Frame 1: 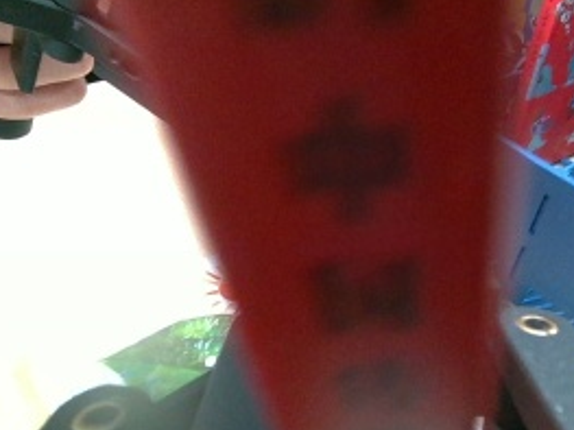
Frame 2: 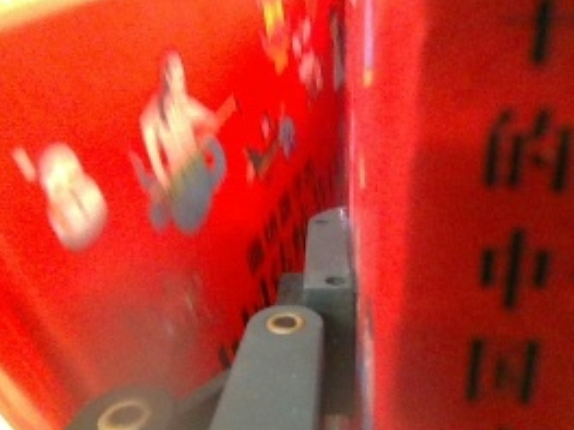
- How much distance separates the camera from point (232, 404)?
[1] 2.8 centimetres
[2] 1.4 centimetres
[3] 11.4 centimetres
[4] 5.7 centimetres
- [4] 5.7 centimetres
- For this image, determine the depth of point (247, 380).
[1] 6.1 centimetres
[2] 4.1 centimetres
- [1] 6.1 centimetres
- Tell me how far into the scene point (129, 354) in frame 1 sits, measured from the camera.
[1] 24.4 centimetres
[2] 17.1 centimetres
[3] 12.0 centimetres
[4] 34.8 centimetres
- [1] 24.4 centimetres
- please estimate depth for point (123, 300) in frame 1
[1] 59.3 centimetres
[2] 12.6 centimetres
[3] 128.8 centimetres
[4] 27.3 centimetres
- [4] 27.3 centimetres
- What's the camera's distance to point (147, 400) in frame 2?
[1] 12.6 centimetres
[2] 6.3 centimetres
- [2] 6.3 centimetres
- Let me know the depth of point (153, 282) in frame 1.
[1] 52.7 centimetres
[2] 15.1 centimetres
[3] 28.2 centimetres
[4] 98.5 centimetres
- [3] 28.2 centimetres
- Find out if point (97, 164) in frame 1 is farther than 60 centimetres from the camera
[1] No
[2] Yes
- [1] No
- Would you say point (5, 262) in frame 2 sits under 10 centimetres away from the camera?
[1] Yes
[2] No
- [1] Yes
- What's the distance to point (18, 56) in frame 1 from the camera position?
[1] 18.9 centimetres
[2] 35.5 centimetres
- [1] 18.9 centimetres
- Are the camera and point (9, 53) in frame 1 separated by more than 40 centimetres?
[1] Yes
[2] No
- [2] No
